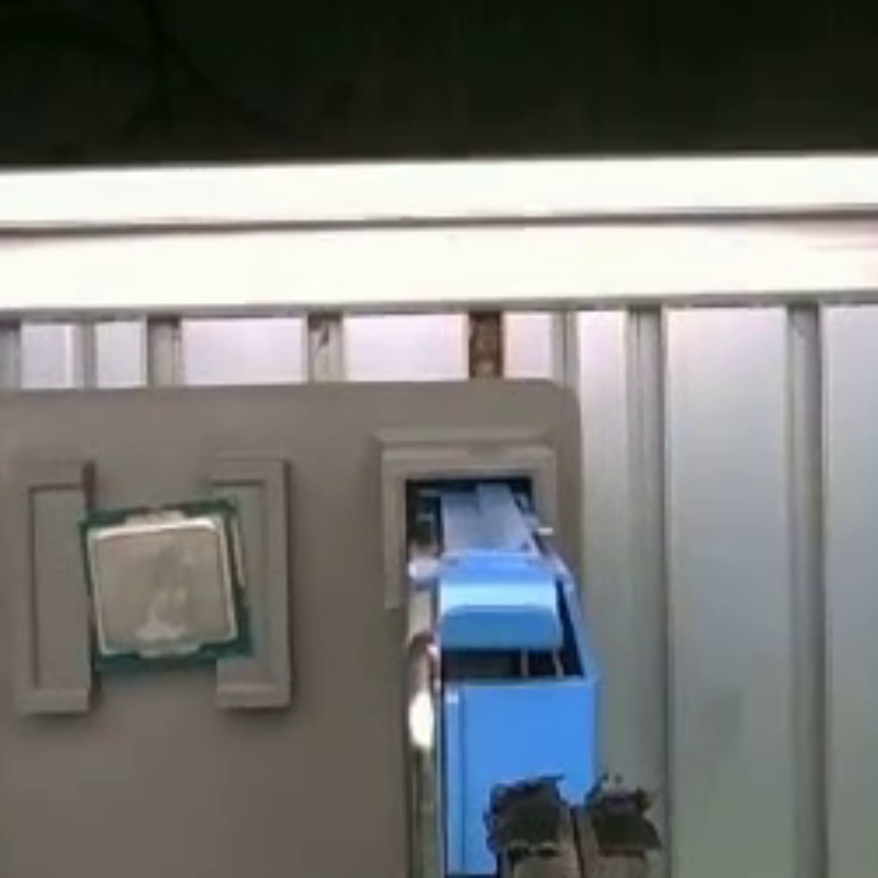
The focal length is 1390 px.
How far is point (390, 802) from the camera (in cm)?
33.3
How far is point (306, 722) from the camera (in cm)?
33.2
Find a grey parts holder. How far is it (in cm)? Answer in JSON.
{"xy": [5, 834], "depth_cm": 33.2}
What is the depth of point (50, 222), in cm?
34.1
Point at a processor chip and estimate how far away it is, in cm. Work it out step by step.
Location: (162, 564)
Opposite edges: (158, 509), (173, 659)
Size in pixels = sqrt((173 - 158)**2 + (659 - 509)**2) = 151 px
Physical size ~ 3.5 cm
Distance = focal length * physical size / size in pixels = 1390 * 3.5 / 151 = 32.2 cm
